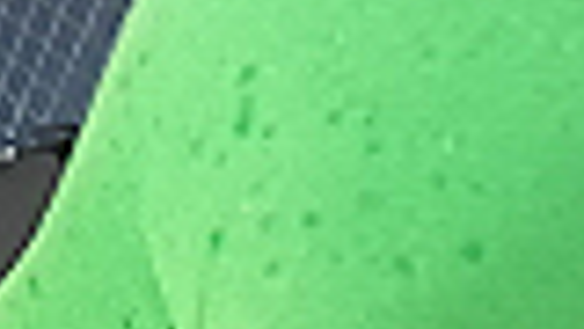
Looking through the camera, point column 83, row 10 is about 34.3 inches away.
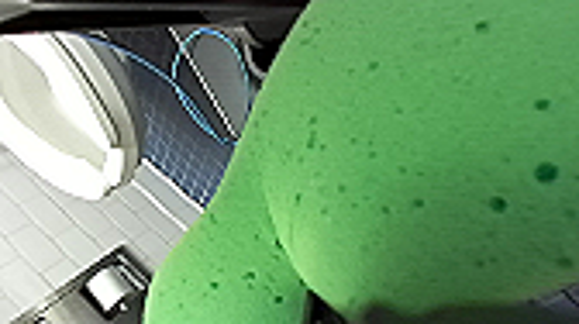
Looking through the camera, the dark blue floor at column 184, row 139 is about 41.8 inches away.
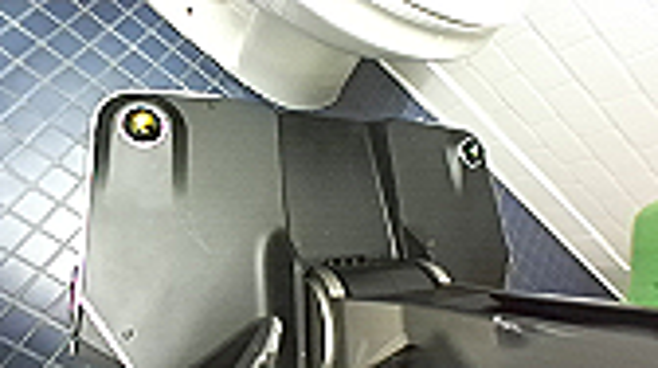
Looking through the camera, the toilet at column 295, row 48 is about 26.1 inches away.
